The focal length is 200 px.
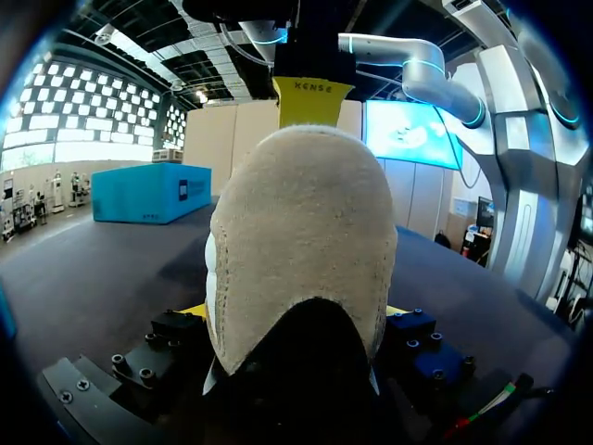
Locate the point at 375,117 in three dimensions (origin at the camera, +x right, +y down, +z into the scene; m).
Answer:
(0.851, -1.155, 1.703)

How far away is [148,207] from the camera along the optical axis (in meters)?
0.361

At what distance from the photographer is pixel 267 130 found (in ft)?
7.112

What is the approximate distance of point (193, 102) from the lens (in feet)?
16.067

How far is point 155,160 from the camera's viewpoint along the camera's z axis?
3278 mm

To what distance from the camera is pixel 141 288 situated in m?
0.147

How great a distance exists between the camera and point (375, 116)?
1.700m

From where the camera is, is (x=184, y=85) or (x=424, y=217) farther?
(x=184, y=85)

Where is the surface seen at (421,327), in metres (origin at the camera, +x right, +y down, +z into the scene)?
(0.054, 0.043, 0.062)

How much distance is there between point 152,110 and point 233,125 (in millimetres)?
4667

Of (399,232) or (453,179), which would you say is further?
(453,179)

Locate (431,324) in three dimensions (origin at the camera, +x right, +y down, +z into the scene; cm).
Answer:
(6.0, 4.3, 6.2)

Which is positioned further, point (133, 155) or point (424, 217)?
point (133, 155)

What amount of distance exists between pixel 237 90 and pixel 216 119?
11.273 feet

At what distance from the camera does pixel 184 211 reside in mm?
480

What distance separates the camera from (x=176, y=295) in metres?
0.154

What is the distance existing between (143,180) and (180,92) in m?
6.494

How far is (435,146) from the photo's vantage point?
1.412 metres

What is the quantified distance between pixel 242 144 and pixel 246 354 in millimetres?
2537

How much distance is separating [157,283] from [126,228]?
0.282m

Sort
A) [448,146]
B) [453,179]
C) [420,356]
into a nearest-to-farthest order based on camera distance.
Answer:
[420,356], [448,146], [453,179]

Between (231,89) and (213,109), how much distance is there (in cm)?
327.5

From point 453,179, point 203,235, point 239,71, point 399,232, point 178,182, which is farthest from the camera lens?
point 239,71
